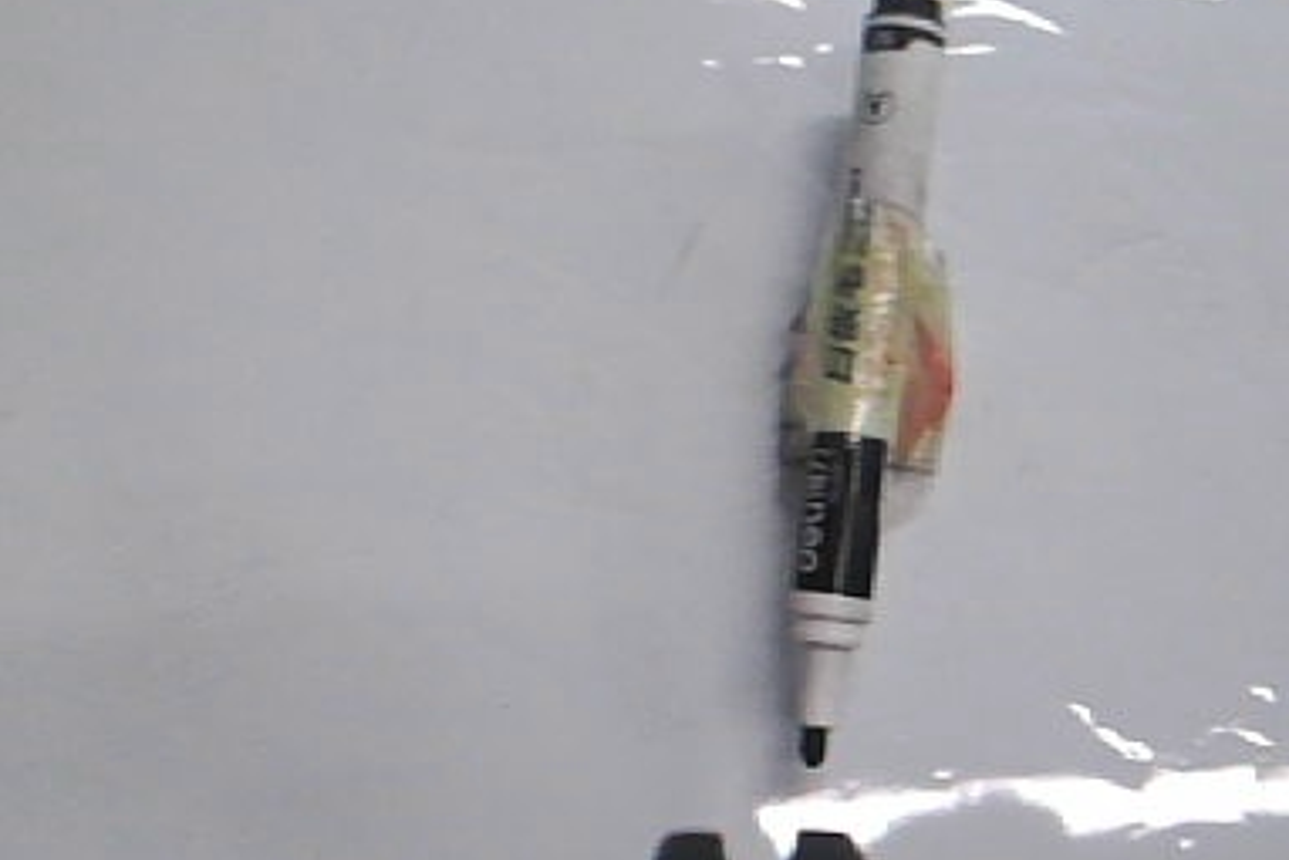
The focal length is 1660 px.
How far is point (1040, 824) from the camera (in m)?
0.298
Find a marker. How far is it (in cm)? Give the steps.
Pixel: (875, 379)
Edges: (800, 745), (944, 24)
Span in pixels = sqrt((944 - 800)^2 + (745 - 24)^2) = 735 px
Physical span: about 12.8 cm
Depth = focal length * physical span / span in pixels = 1660 * 12.8 / 735 = 28.9 cm
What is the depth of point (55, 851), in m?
0.289
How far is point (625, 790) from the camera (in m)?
0.295
